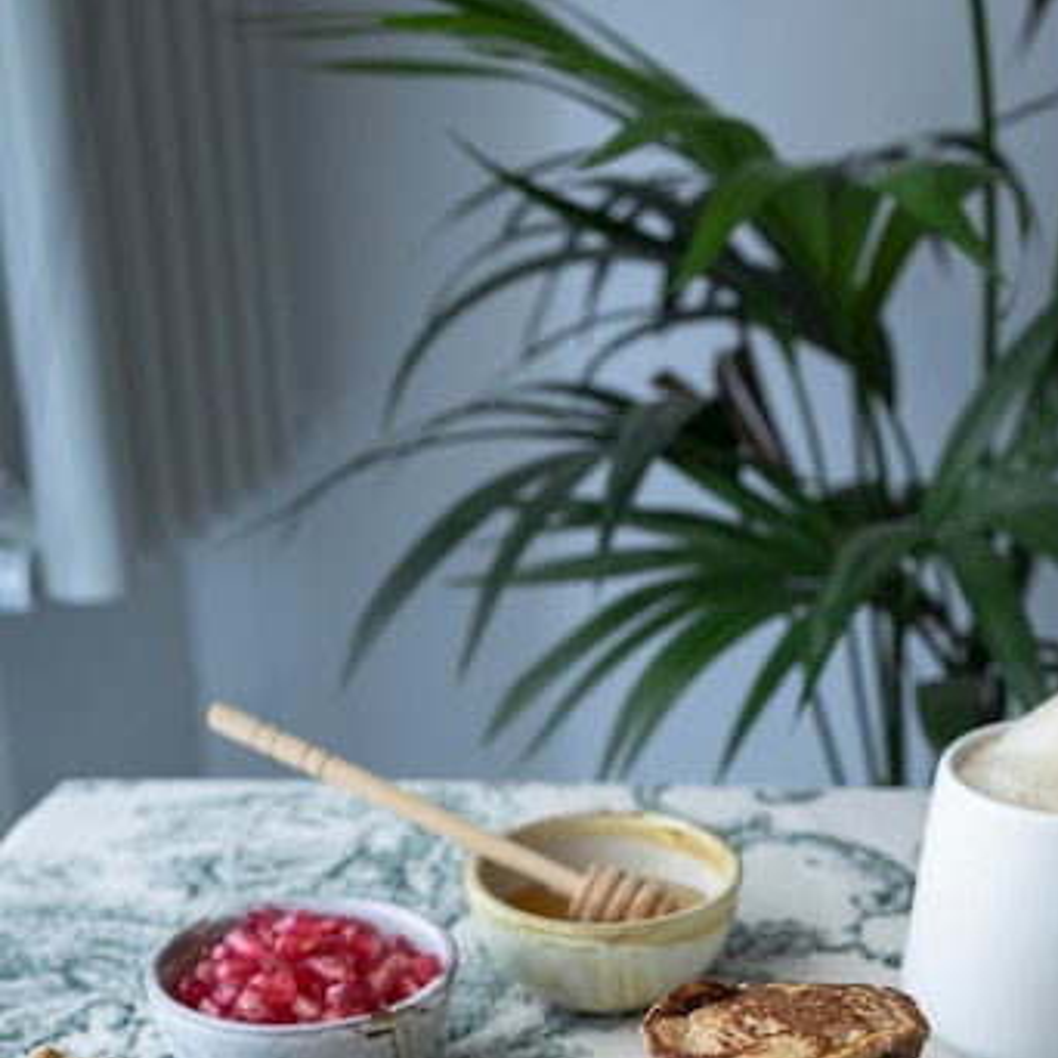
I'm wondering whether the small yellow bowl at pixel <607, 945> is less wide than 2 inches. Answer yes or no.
No.
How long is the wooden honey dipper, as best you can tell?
About 6.7 inches.
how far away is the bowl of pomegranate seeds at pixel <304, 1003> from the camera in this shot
About 39.6 inches.
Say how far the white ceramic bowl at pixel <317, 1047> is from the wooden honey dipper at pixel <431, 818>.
About 5.4 inches.
